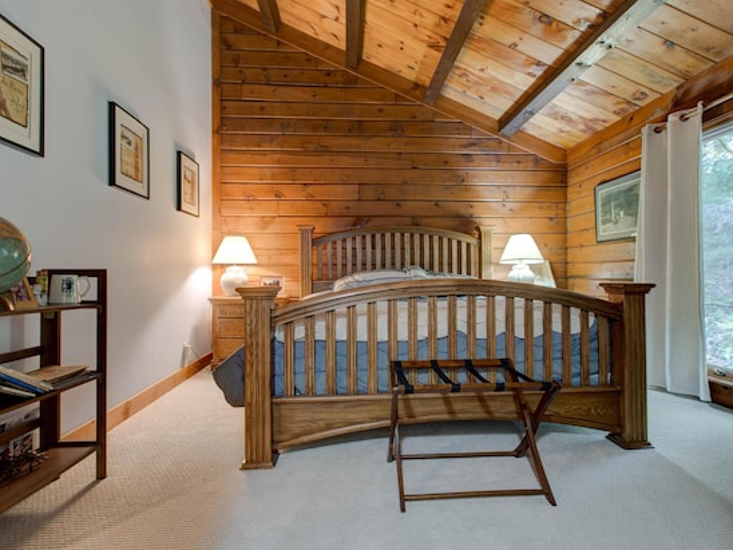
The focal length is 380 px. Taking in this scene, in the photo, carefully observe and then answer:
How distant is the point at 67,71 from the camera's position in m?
1.91

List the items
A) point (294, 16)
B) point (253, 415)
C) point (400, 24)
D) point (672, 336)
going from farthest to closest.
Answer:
point (294, 16) → point (400, 24) → point (672, 336) → point (253, 415)

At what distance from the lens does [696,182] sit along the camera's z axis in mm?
2331

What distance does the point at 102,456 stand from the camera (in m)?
1.64

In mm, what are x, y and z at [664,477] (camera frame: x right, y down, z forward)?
(1211, 821, 1500)

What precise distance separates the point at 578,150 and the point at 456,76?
1.43 metres

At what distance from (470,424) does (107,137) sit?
2557 mm

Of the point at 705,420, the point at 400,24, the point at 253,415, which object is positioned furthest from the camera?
the point at 400,24

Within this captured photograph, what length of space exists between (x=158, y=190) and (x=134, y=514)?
6.93 feet

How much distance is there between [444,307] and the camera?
204 centimetres

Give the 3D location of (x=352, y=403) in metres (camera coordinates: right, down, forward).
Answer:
(-0.06, 0.58, 1.74)

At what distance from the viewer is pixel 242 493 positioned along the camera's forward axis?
150 cm

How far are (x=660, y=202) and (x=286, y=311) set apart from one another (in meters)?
2.68

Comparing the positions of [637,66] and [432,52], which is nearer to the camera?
[637,66]

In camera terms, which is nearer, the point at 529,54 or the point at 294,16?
the point at 529,54

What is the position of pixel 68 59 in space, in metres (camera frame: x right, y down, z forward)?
(-1.42, -1.03, 1.92)

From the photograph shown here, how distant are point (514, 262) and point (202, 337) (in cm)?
301

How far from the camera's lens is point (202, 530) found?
1.29 m

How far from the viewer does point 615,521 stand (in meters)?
1.24

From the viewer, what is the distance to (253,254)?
364 centimetres

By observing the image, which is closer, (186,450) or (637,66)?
(186,450)

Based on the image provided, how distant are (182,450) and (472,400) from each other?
141 centimetres

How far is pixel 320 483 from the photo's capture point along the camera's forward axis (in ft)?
5.04
